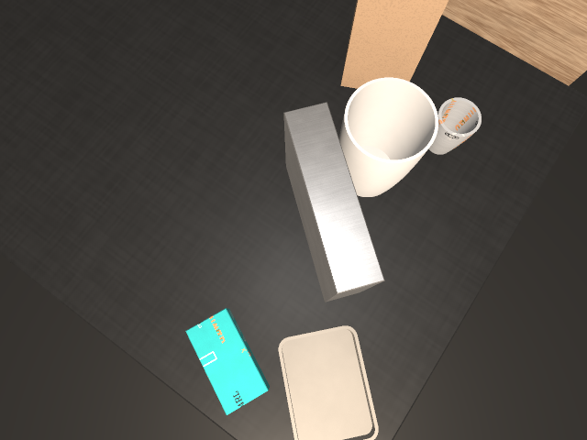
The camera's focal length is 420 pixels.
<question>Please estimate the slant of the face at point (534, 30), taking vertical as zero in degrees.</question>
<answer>0</answer>
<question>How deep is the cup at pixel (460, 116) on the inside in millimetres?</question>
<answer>64</answer>
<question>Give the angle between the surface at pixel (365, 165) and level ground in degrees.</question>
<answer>89</answer>
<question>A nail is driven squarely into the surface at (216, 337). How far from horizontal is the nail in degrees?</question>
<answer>90</answer>
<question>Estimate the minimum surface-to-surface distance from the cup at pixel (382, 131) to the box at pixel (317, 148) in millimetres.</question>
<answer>9</answer>
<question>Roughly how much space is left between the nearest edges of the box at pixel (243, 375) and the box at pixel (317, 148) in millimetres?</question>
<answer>98</answer>
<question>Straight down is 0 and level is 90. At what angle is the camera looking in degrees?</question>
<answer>14</answer>
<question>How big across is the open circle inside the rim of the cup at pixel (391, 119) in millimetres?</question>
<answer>81</answer>
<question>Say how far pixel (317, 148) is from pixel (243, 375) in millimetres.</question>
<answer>243</answer>
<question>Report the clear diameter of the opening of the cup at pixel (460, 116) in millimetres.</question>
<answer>41</answer>
